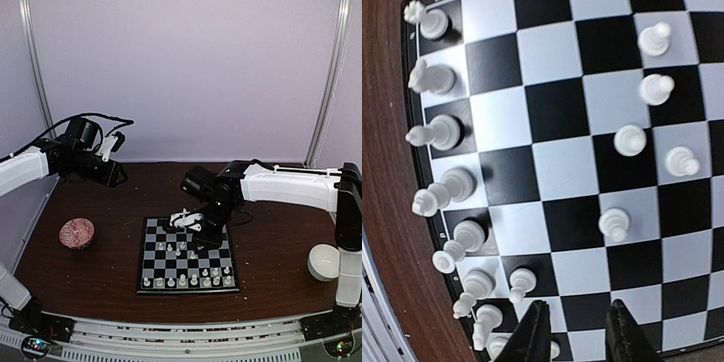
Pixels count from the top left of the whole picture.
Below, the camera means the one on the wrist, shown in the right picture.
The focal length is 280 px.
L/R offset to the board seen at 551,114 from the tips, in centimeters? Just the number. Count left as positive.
1.3

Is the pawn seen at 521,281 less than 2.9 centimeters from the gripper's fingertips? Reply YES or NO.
NO

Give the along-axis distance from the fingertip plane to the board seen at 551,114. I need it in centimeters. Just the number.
8.0

